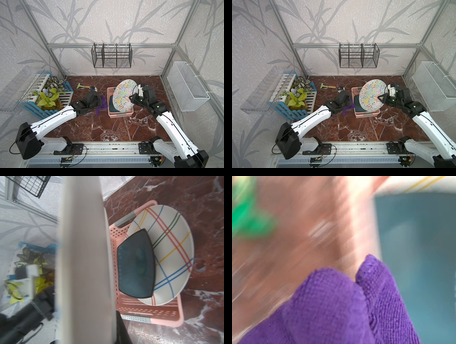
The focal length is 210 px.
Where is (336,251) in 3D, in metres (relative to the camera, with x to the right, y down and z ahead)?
(-0.010, -0.012, 0.287)

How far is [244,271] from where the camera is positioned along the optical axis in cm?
25.0

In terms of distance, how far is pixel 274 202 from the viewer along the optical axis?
269mm

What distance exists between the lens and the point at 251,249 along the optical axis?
0.26 meters

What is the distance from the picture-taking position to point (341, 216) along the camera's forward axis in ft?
0.97

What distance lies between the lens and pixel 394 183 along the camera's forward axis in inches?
11.03

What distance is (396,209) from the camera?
10.89 inches

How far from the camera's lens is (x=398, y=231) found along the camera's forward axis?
27.4 cm

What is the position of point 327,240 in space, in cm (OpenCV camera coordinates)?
(-2.2, -2.6, 28.5)

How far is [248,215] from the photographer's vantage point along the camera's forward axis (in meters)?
0.26

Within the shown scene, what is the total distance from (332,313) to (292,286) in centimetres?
20.0

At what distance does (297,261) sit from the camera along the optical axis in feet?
0.89

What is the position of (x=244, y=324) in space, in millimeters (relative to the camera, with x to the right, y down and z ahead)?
(-109, 64, 246)
